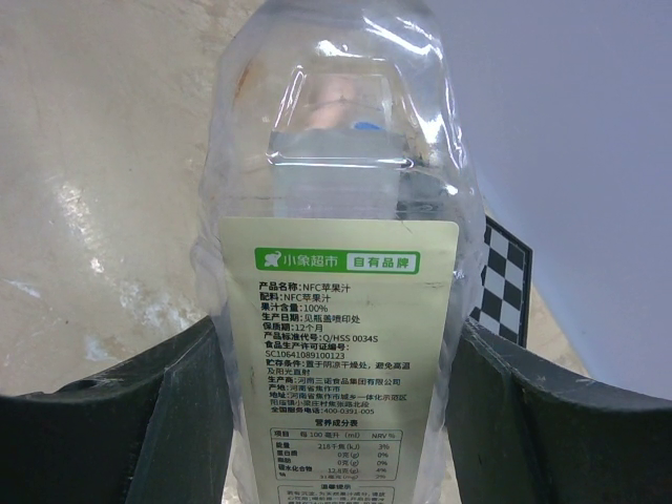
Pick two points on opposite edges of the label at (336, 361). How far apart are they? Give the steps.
Actual size ≈ 5.0 cm
Opposite edges: (238, 361), (437, 361)
Size in the image = 437 - 238 = 199 px
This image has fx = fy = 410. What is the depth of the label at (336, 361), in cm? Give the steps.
Distance from the camera = focal length × actual size / size in the image = 410 × 5.0 / 199 = 10.3 cm
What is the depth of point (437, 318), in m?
0.098
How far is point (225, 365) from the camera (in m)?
0.114
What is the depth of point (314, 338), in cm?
10.0
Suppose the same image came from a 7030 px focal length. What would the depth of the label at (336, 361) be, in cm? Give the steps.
Distance from the camera = focal length × actual size / size in the image = 7030 × 5.0 / 199 = 176.6 cm
